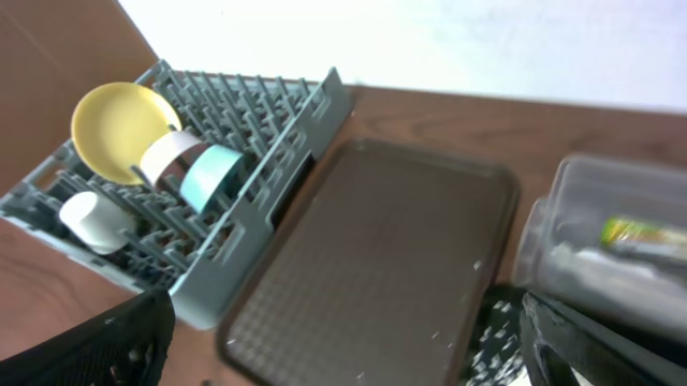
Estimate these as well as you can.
left or right to line up w/ the brown tray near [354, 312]? Answer in a sentence. Answer: Relative to the end effector, the brown tray falls on the right.
Along the approach vector, what's the offset from the TCP to the brown tray, in cm? A rough figure will do. Answer in a sentence. Answer: Only counting the approach direction, the brown tray is forward of the fingertip plane by 27 centimetres.
